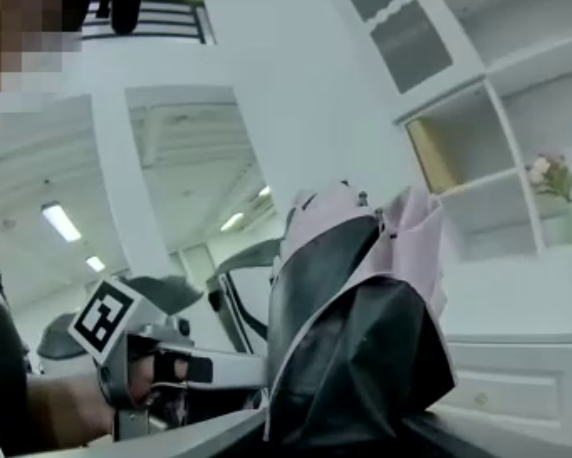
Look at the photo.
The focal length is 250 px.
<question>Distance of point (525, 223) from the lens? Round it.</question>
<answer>63 centimetres</answer>
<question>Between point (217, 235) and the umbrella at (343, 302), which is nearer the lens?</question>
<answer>the umbrella at (343, 302)</answer>
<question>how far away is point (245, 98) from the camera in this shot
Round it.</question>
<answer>181 centimetres</answer>
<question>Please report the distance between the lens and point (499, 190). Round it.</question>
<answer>70 centimetres</answer>
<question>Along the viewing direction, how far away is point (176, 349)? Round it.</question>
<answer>19 centimetres</answer>
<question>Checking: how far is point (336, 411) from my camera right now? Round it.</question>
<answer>7 centimetres</answer>
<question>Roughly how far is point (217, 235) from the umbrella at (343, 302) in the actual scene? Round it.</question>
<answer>515 centimetres</answer>
